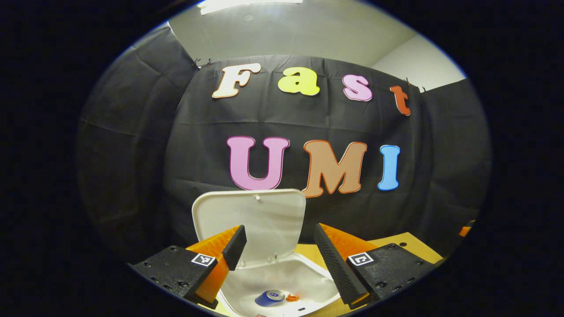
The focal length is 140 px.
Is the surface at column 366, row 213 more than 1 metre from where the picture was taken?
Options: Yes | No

No

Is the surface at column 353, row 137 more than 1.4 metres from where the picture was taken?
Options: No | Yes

No

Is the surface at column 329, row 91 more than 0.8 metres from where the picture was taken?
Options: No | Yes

No

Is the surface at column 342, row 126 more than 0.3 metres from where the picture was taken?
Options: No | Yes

Yes

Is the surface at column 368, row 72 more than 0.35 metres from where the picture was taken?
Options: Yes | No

Yes

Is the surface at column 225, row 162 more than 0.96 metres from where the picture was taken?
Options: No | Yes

No

